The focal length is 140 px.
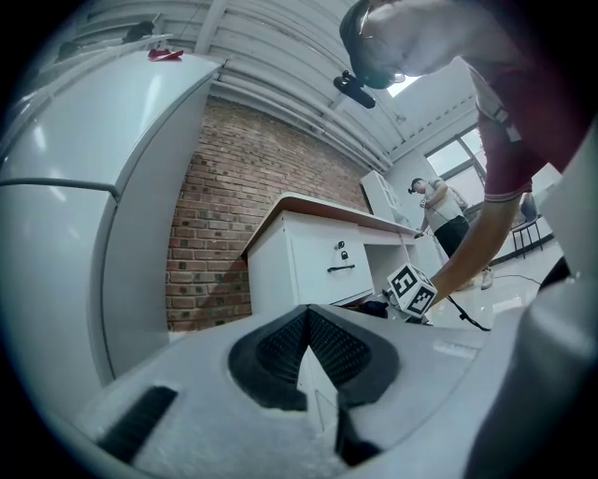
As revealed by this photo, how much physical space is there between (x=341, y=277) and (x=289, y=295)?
0.540ft

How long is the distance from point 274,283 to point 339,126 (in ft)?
7.807

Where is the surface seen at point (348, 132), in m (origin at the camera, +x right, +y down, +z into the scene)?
(0.741, -1.716, 1.889)

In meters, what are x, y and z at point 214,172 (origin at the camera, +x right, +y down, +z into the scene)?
(-0.595, -0.457, 0.824)

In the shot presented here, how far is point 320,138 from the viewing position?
1.881m

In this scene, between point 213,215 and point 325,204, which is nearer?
point 325,204

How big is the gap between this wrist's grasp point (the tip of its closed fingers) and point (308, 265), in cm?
24.2

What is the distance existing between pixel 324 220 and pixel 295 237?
130mm

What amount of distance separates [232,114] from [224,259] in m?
1.455

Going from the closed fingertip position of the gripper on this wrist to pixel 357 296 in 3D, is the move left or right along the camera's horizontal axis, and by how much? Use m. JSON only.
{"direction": "right", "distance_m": 0.166}

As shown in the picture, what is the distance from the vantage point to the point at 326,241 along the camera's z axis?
410mm

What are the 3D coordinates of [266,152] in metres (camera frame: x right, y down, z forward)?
(-0.319, -0.790, 1.155)

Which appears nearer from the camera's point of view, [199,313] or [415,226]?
[199,313]

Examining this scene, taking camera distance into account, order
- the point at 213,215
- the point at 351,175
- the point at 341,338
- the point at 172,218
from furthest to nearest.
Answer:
the point at 351,175
the point at 213,215
the point at 172,218
the point at 341,338

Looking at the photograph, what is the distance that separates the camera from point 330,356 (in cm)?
7.6

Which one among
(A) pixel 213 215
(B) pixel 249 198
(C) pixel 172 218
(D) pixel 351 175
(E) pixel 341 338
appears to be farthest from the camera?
(D) pixel 351 175

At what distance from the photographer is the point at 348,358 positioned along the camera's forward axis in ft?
0.200

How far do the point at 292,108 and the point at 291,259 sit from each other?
1.967 metres

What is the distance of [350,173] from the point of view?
202.5cm

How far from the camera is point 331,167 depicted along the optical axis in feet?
5.632

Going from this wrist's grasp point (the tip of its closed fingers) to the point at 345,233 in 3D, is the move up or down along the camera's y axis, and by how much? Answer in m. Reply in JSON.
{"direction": "up", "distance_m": 0.074}

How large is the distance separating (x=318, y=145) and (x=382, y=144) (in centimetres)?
171.4

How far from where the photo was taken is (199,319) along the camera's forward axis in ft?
1.796

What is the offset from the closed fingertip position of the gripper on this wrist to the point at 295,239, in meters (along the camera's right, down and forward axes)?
(-0.023, -0.052, 0.247)

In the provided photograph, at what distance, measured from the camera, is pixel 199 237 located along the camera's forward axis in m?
0.672

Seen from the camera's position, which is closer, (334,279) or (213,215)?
(334,279)

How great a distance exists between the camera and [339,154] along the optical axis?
2.071 m
